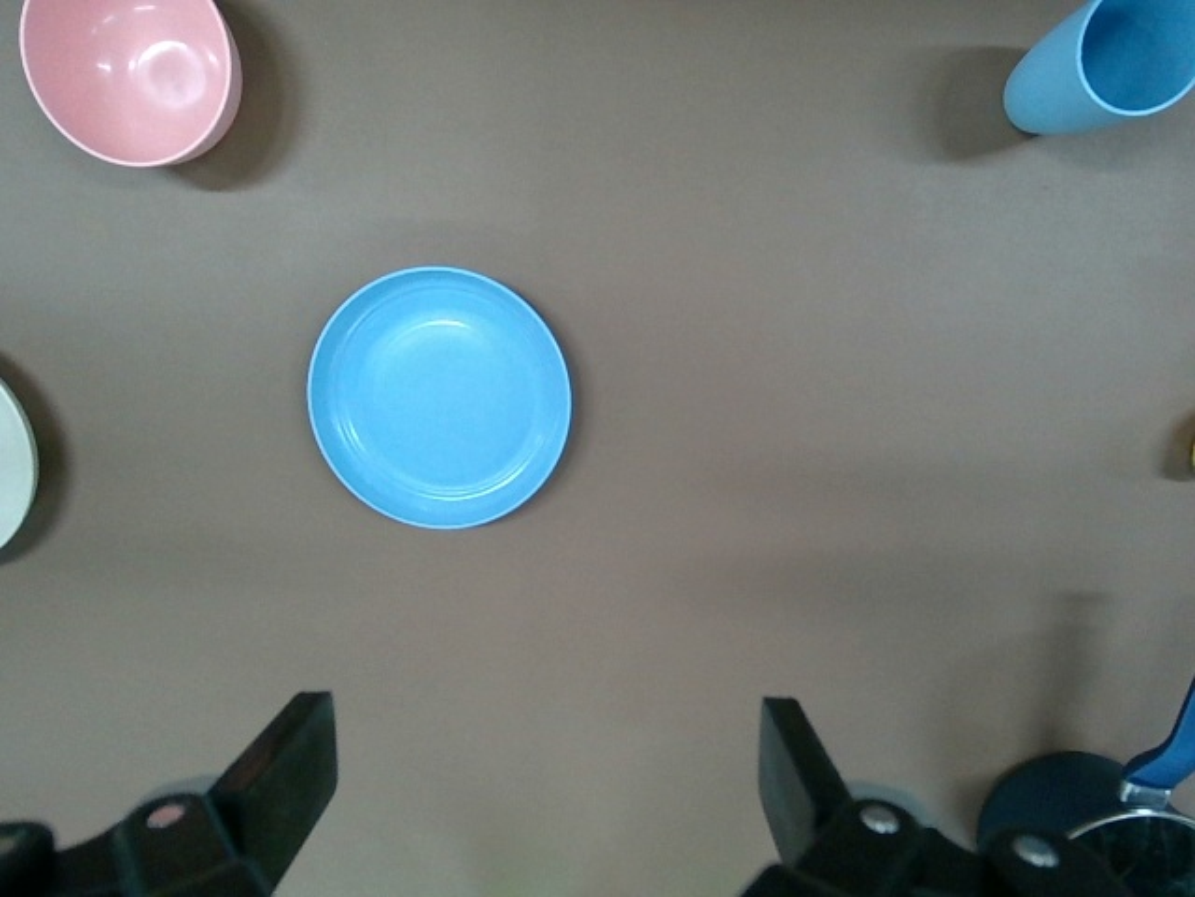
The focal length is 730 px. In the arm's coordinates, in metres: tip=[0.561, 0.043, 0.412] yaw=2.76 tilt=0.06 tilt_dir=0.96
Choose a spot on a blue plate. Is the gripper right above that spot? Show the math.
Blue plate: pixel (437, 382)
Spot straight below the gripper: (590, 436)
Error right in the image ≈ -0.116 m
Error up in the image ≈ 0.045 m
Image right, in the arm's axes = (cos(yaw), sin(yaw)) = (cos(2.76), sin(2.76)) = (-0.928, 0.372)
Image up, in the arm's axes = (-sin(yaw), cos(yaw)) = (-0.372, -0.928)
Move = error right × image right + error up × image up = -0.116 × (-0.928, 0.372) + 0.045 × (-0.372, -0.928) = (0.091, -0.085) m
Target = tip + move = (0.561, 0.043) + (0.091, -0.085) = (0.652, -0.042) m
Distance to move = √(0.091² + (-0.085)²) = 0.125 m
Lined up (within 0.02 m)? 0.125 ≥ 0.02, so no
